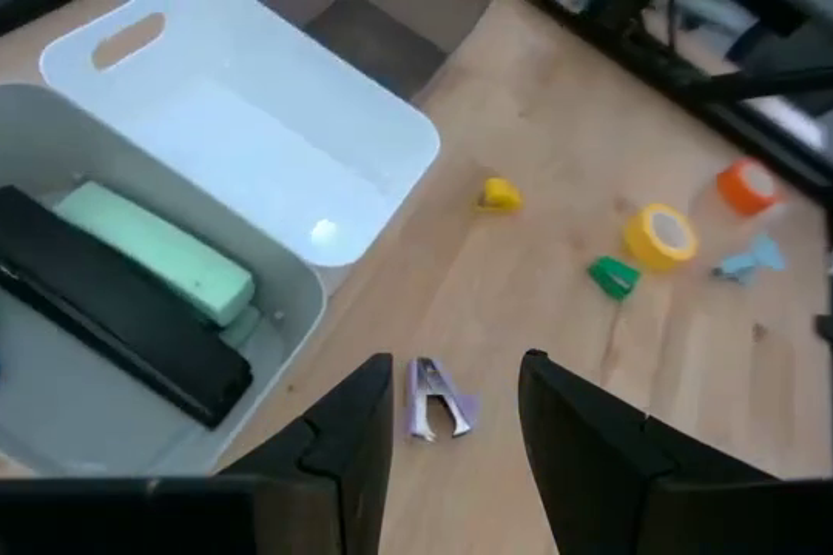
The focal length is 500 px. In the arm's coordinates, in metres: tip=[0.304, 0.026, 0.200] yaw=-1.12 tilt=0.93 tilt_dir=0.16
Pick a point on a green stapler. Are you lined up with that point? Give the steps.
Green stapler: pixel (156, 253)
Going straight down, the gripper lands at: (294, 489)
Error right in the picture: about -0.091 m
Error up in the picture: about 0.101 m
Picture right, in the arm's axes = (cos(yaw), sin(yaw)) = (cos(-1.12), sin(-1.12)) = (0.436, -0.900)
Picture up, in the arm's axes = (-sin(yaw), cos(yaw)) = (0.900, 0.436)
Move = error right * picture right + error up * picture up = -0.091 * (0.436, -0.900) + 0.101 * (0.900, 0.436) = (0.051, 0.126) m
Target = tip + move = (0.304, 0.026) + (0.051, 0.126) = (0.355, 0.152) m
Distance to move = sqrt(0.051^2 + 0.126^2) = 0.136 m
Lined up (within 0.02 m)? 0.136 >= 0.02, so no
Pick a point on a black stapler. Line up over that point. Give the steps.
Black stapler: pixel (104, 301)
Going straight down, the gripper lands at: (294, 489)
Error right in the picture: about -0.106 m
Error up in the picture: about 0.070 m
Picture right, in the arm's axes = (cos(yaw), sin(yaw)) = (cos(-1.12), sin(-1.12)) = (0.436, -0.900)
Picture up, in the arm's axes = (-sin(yaw), cos(yaw)) = (0.900, 0.436)
Move = error right * picture right + error up * picture up = -0.106 * (0.436, -0.900) + 0.070 * (0.900, 0.436) = (0.017, 0.126) m
Target = tip + move = (0.304, 0.026) + (0.017, 0.126) = (0.321, 0.152) m
Distance to move = sqrt(0.017^2 + 0.126^2) = 0.127 m
Lined up already (within 0.02 m)? 0.127 >= 0.02, so no
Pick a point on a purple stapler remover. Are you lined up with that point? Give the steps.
Purple stapler remover: pixel (443, 392)
Going straight down, the gripper lands at: (294, 489)
Error right in the picture: about 0.082 m
Error up in the picture: about 0.059 m
Picture right, in the arm's axes = (cos(yaw), sin(yaw)) = (cos(-1.12), sin(-1.12)) = (0.436, -0.900)
Picture up, in the arm's axes = (-sin(yaw), cos(yaw)) = (0.900, 0.436)
Move = error right * picture right + error up * picture up = 0.082 * (0.436, -0.900) + 0.059 * (0.900, 0.436) = (0.089, -0.048) m
Target = tip + move = (0.304, 0.026) + (0.089, -0.048) = (0.393, -0.022) m
Distance to move = sqrt(0.089^2 + (-0.048)^2) = 0.101 m
Lined up (within 0.02 m)? 0.101 >= 0.02, so no
